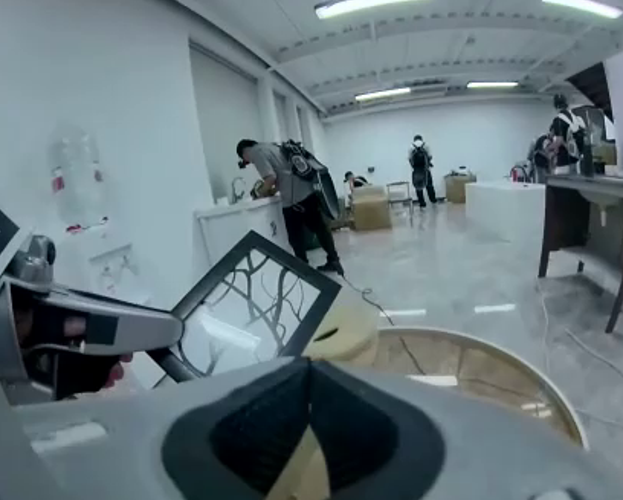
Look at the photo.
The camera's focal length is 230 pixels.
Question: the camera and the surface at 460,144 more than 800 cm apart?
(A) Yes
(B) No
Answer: B

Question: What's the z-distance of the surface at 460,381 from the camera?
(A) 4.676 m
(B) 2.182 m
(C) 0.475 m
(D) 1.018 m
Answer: C

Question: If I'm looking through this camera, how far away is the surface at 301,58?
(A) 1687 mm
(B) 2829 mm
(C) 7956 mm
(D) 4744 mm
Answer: B

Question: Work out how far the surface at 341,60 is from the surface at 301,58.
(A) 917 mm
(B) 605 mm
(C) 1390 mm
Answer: A

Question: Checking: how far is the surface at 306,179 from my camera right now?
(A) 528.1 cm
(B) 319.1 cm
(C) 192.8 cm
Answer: C

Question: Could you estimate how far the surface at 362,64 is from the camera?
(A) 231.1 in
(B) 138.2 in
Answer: B

